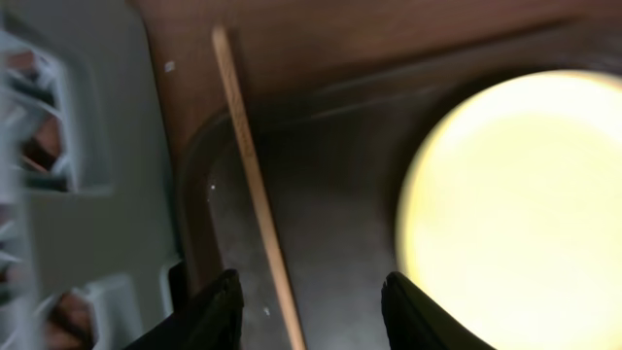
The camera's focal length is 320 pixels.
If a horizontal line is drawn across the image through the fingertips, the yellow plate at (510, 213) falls above it.
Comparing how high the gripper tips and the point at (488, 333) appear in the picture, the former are higher.
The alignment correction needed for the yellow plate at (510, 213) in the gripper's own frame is 11.3 cm right and 2.5 cm down.
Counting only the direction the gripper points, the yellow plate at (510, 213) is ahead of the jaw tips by 8.0 cm.
